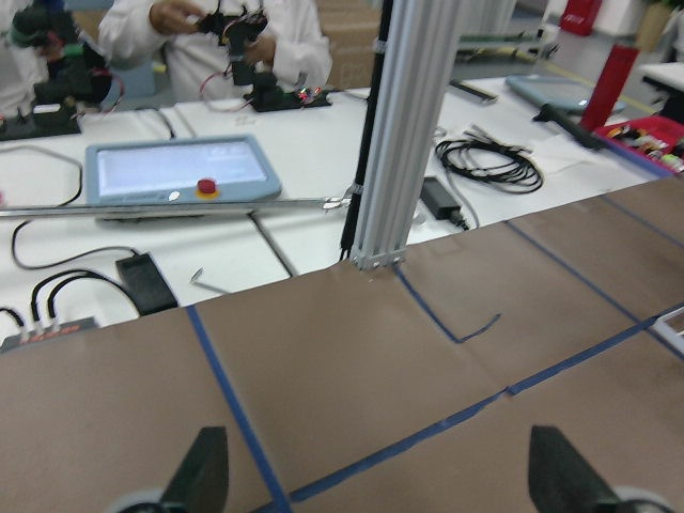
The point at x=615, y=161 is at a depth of 120 centimetres.
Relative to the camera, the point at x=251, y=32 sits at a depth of 107 centimetres.
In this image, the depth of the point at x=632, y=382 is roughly 54 centimetres.
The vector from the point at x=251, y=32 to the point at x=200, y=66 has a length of 19 centimetres.
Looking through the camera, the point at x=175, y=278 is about 66 centimetres away.
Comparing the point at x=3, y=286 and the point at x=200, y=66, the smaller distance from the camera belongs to the point at x=3, y=286.
